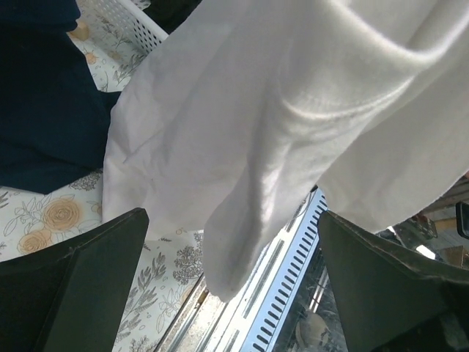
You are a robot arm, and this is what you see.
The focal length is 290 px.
Would the hand remain short of the white basket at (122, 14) following a 20 cm forward move along its axis? Answer: Yep.
Would the hand remain short of the black cloth at (54, 110) following a 50 cm forward move along its axis? Answer: Nope.
do i go right to grab the white basket? Answer: Nope.
